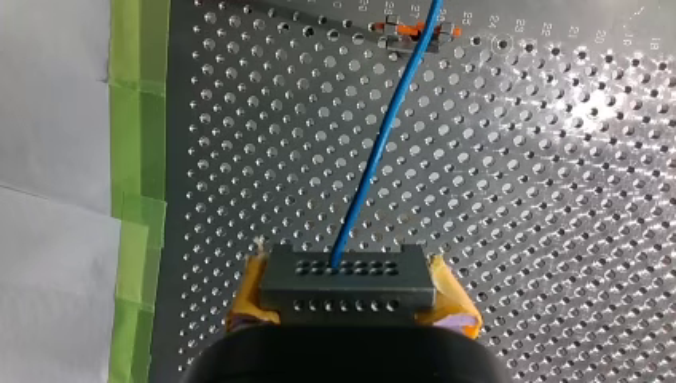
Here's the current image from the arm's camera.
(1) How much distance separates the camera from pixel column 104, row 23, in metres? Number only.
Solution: 0.397
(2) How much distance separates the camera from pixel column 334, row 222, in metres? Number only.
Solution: 0.423
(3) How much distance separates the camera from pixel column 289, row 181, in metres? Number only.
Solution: 0.418
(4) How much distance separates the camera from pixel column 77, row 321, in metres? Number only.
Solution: 0.484
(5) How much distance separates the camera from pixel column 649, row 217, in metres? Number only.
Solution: 0.394
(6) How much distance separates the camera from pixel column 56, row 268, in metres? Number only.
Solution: 0.470
